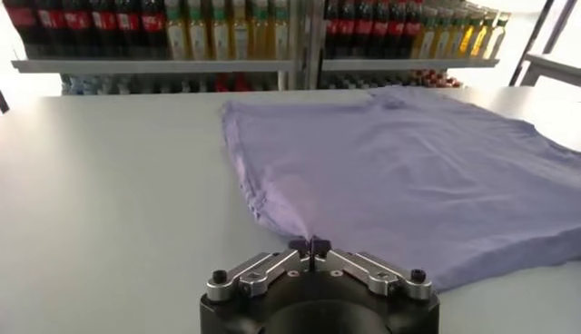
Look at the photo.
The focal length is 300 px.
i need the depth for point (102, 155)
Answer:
About 40.1 cm
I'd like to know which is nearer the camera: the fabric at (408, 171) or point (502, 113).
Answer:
The fabric at (408, 171)
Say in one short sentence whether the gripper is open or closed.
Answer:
The gripper is closed.
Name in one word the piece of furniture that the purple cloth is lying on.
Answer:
Table
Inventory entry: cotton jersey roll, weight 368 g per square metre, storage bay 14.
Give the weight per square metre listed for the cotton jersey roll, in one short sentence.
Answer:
The listed weight is 368 g per square metre.
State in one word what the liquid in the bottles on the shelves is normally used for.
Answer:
Drinking
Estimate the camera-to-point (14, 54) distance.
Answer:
About 94.3 cm
